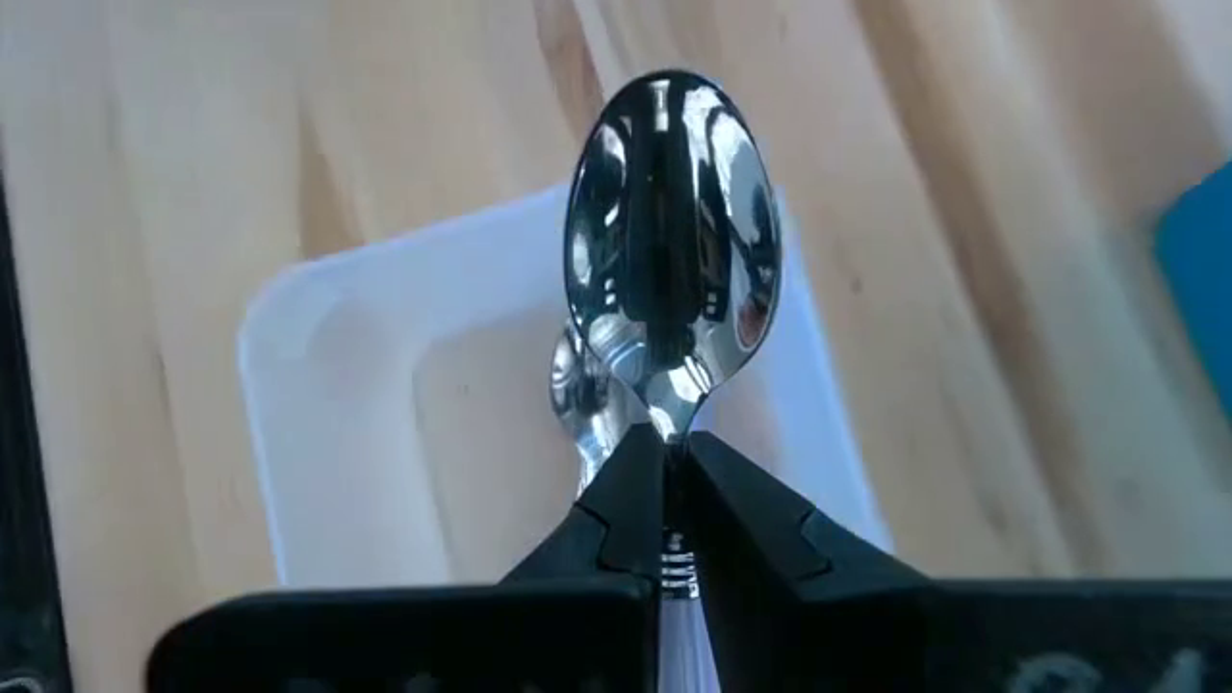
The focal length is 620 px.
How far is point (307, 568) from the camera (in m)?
0.197
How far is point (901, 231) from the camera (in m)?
0.190
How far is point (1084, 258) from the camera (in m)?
0.183
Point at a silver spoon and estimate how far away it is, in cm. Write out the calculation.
Position in the image: (674, 251)
Edges: (564, 262), (780, 262)
Span in pixels = 780 − 564 = 216 px
Actual span ≈ 3.7 cm
Depth = focal length × actual span ÷ span in pixels = 620 × 3.7 ÷ 216 = 10.6 cm
